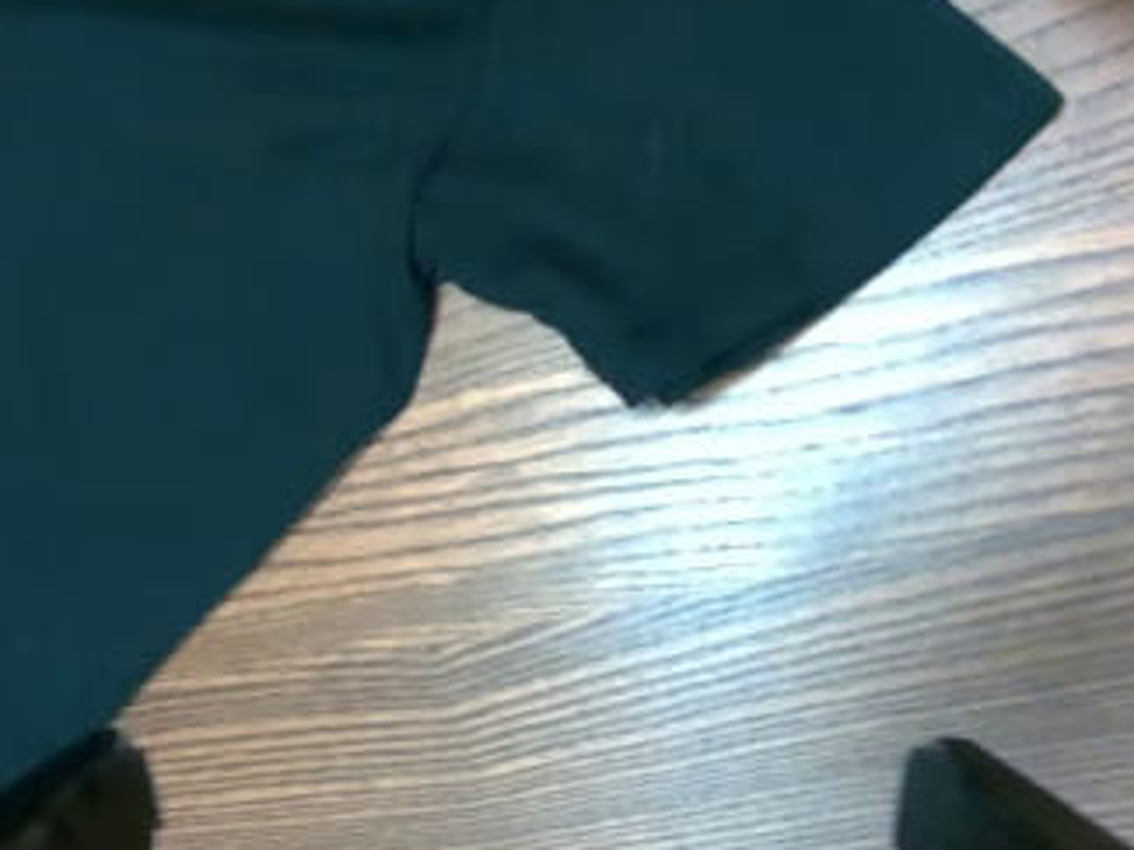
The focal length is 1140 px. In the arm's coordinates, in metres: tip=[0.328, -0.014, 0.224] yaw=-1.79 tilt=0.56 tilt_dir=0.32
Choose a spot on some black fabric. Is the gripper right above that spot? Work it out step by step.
Black fabric: pixel (22, 124)
Going straight down, the gripper lands at: (782, 541)
Error right in the picture ~ -0.269 m
Error up in the picture ~ 0.139 m
Picture right, in the arm's axes = (cos(yaw), sin(yaw)) = (cos(-1.79), sin(-1.79)) = (-0.217, -0.976)
Picture up, in the arm's axes = (-sin(yaw), cos(yaw)) = (0.976, -0.217)
Move = error right * picture right + error up * picture up = -0.269 * (-0.217, -0.976) + 0.139 * (0.976, -0.217) = (0.194, 0.232) m
Goal = tip + move = (0.328, -0.014) + (0.194, 0.232) = (0.522, 0.218) m
Length of the move = sqrt(0.194**2 + 0.232**2) = 0.302 m
Lined up (within 0.02 m)? 0.302 >= 0.02, so no
